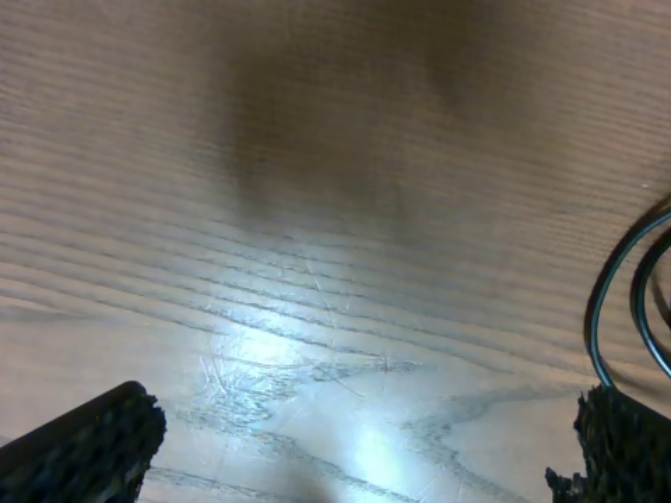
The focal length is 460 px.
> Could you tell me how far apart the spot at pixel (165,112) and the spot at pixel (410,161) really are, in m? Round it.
About 0.10 m, straight-line.
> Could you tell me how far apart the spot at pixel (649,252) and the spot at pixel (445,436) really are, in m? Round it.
About 0.13 m, straight-line.
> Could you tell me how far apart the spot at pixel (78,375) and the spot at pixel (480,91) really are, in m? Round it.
About 0.21 m, straight-line.
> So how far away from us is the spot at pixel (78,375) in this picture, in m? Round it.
Close to 0.21 m.
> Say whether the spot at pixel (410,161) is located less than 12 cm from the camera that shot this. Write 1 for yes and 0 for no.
0
